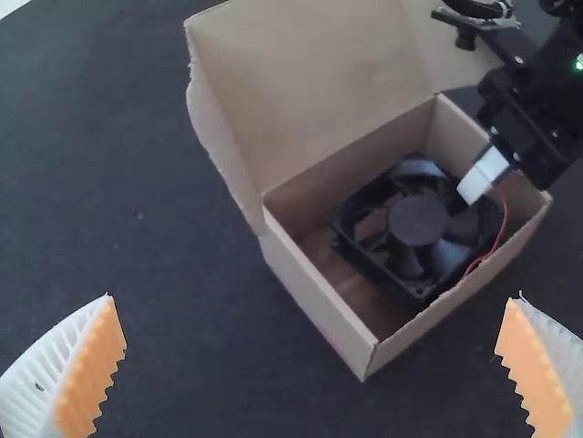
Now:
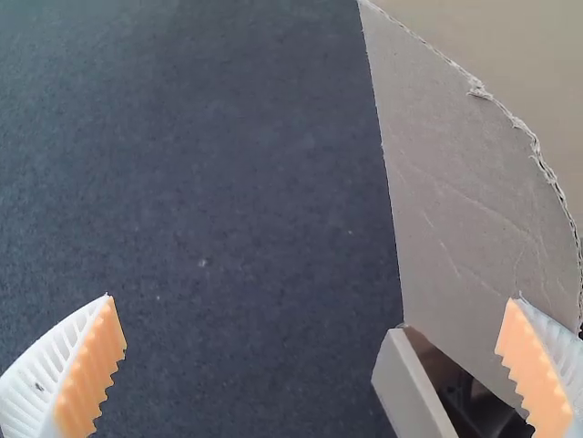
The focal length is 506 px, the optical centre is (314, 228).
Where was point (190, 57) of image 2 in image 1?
[102, 83]
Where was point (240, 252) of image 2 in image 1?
[161, 202]
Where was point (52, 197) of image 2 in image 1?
[25, 204]
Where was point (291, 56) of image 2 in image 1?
[173, 65]
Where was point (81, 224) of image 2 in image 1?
[50, 214]
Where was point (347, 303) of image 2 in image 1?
[238, 217]
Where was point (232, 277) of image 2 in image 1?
[159, 220]
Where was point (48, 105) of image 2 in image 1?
[5, 142]
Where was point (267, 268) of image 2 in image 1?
[181, 208]
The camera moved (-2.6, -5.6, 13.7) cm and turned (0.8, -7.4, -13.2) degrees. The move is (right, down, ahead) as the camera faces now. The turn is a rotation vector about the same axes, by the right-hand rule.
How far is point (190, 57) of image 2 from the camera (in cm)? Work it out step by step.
In image 1: (102, 83)
Lens distortion: too large to triangulate
Depth by eye ≈ 41.9 cm
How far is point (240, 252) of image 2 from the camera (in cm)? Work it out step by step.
In image 1: (161, 202)
Lens distortion: too large to triangulate
Depth by eye ≈ 31.4 cm
